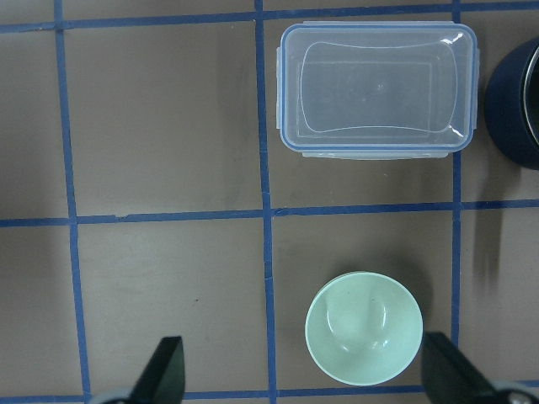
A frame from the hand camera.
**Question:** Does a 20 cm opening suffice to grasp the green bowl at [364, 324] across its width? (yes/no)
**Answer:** Yes.

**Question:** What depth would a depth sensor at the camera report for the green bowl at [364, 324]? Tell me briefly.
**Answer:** About 49.9 cm.

